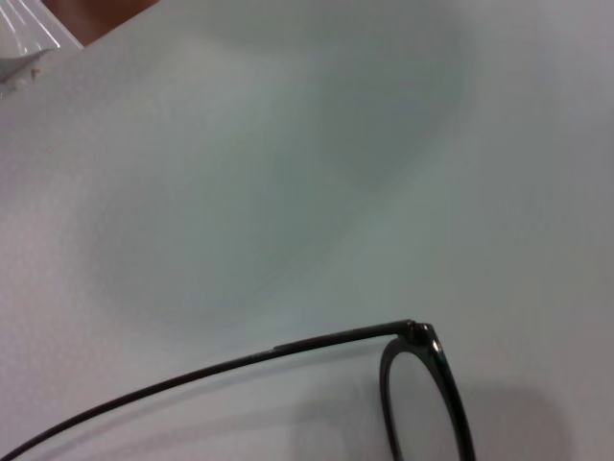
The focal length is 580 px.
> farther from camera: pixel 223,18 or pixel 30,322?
pixel 223,18
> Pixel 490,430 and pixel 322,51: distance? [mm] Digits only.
158
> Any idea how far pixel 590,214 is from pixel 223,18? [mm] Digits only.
169
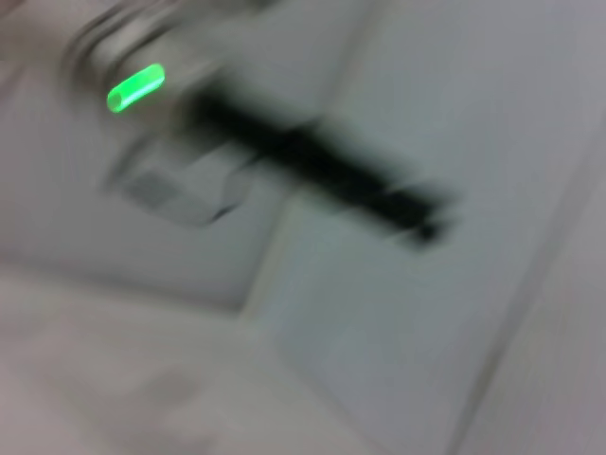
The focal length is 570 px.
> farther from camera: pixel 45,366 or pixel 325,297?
pixel 325,297
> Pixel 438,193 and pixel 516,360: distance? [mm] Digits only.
182
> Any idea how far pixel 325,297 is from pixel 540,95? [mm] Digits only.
310
